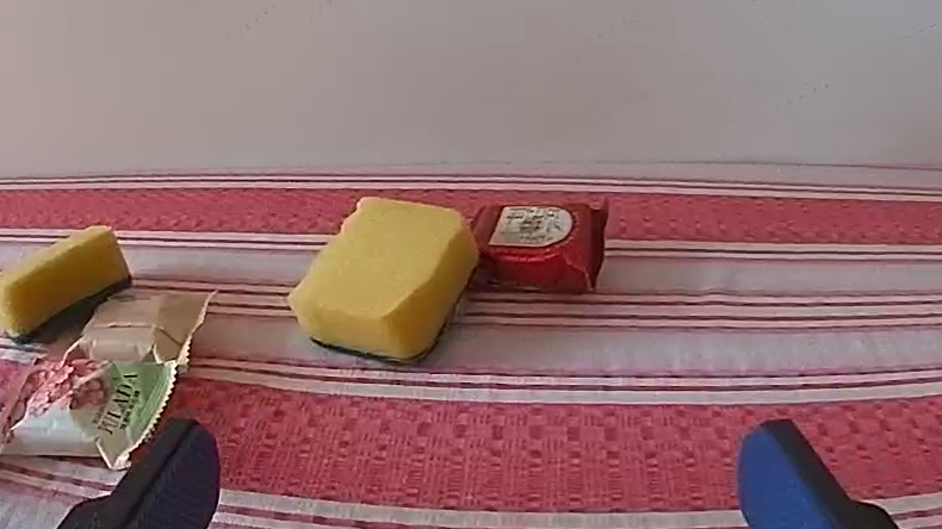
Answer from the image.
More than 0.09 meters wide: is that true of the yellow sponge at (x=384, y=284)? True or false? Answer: False
